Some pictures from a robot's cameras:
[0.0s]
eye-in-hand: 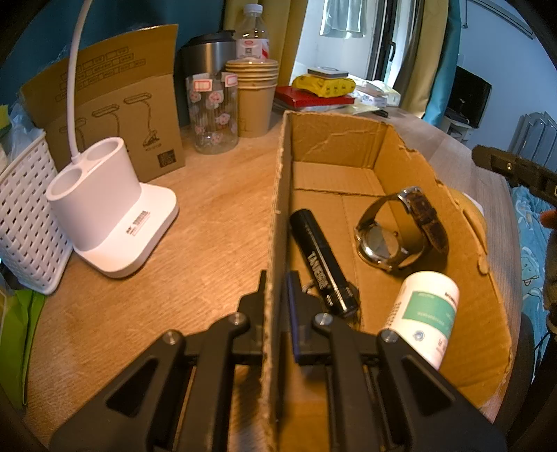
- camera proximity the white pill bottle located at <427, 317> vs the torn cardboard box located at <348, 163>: The white pill bottle.
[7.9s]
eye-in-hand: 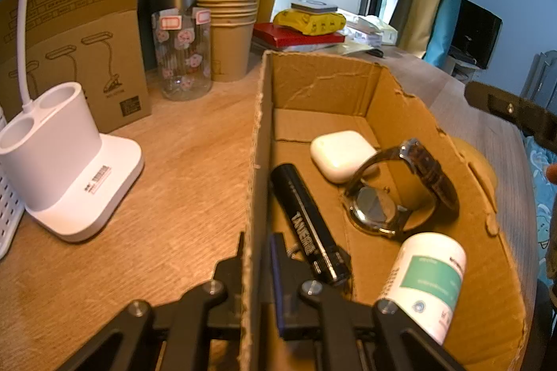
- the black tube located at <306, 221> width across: 18 mm.
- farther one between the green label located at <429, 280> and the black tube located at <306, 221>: The black tube.
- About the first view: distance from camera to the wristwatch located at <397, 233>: 174 mm.
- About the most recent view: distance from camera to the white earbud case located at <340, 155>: 173 mm.
